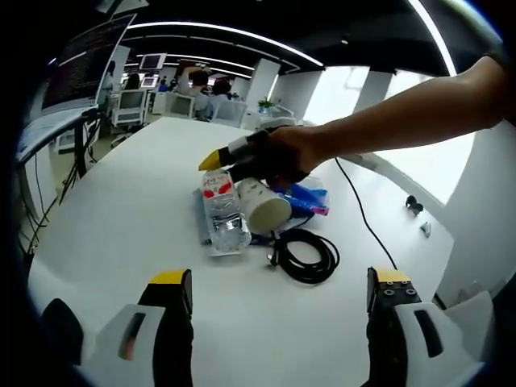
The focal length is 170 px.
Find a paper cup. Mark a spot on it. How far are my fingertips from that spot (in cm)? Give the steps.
Where the fingertips would meet: at (270, 264), depth ≈ 12.4 cm
Paper cup: at (266, 210), depth ≈ 24.1 cm
Forward = object depth - fingertip depth = 24.1 - 12.4 = 11.7 cm
Right of the fingertips ≈ -0.8 cm
Down from the fingertips ≈ -3.5 cm
Straight-line distance = √(forward² + right² + down²) = √(11.7² + (-0.8)² + (-3.5)²) = 12.2 cm
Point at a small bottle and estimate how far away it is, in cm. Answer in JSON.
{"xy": [230, 234], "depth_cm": 21.5}
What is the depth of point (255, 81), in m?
4.722
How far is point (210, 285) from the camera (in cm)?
17.3
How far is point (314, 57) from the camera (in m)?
3.245
